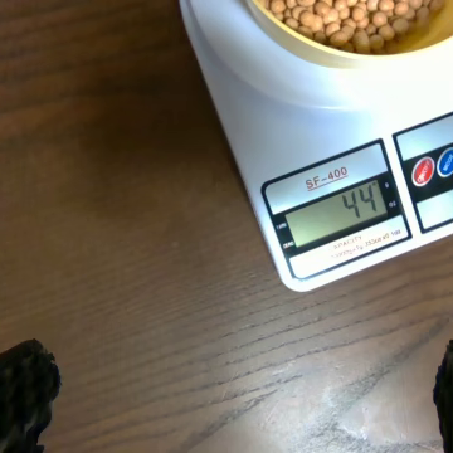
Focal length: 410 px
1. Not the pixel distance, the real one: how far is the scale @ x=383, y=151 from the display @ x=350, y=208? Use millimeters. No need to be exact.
around 33mm
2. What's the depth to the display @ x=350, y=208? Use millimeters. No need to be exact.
around 212mm
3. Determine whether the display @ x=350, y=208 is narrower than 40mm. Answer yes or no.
yes
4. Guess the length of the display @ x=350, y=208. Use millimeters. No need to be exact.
around 51mm
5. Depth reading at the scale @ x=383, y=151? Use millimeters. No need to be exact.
around 210mm
